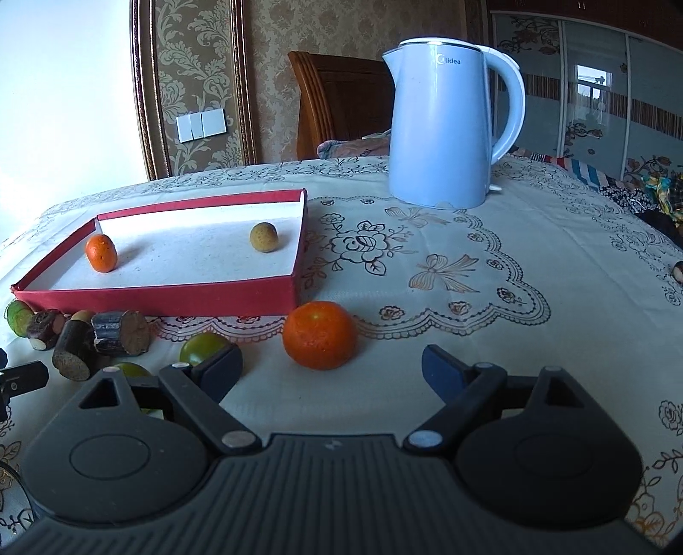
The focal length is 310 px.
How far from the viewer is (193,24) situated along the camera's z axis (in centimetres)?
73.9

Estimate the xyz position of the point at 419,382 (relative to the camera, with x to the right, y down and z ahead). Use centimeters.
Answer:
(5.1, 6.4, 16.9)

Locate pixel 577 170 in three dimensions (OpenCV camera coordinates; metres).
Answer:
(1.545, -0.619, 1.471)

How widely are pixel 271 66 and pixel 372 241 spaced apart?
1106mm

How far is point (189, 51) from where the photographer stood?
78.0 centimetres

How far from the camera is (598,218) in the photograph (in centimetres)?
36.9

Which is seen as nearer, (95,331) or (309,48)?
(95,331)

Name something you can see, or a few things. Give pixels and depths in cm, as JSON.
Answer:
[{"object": "red tray", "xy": [171, 295], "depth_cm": 21.2}, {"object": "small tan fruit", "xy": [264, 237], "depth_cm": 29.3}, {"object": "blue kettle", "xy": [448, 124], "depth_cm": 35.4}]

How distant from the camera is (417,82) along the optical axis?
0.347 metres

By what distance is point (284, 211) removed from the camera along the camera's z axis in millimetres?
373

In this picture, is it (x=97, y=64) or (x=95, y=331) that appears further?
(x=97, y=64)

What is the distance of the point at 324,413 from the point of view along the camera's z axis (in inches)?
6.17

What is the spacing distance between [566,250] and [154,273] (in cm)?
44.5

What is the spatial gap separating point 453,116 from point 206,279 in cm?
34.4

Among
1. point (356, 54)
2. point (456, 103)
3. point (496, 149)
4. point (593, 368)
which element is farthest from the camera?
point (356, 54)

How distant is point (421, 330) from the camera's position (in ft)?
0.673

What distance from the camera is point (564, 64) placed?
6.739ft

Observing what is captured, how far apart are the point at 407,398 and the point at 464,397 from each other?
0.322 ft
